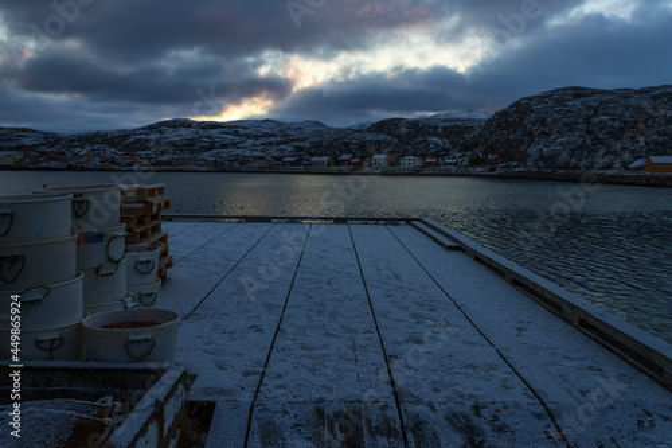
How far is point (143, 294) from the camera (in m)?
4.25
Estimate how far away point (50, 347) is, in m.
2.85
